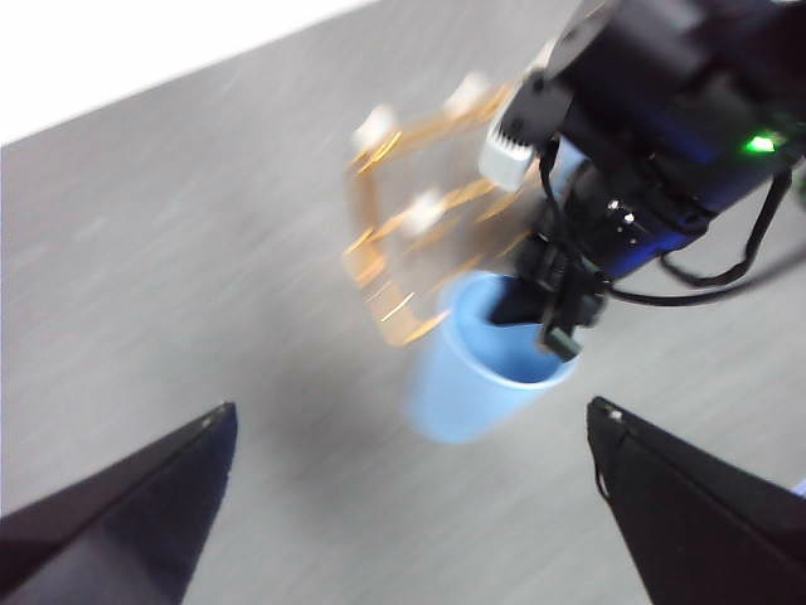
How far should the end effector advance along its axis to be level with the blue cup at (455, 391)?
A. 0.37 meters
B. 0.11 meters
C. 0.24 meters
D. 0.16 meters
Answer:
C
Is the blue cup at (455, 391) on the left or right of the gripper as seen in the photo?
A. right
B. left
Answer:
A
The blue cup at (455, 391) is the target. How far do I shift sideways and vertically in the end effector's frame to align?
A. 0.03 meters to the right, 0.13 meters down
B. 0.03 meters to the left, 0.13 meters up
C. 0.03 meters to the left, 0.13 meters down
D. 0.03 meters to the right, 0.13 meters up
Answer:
A
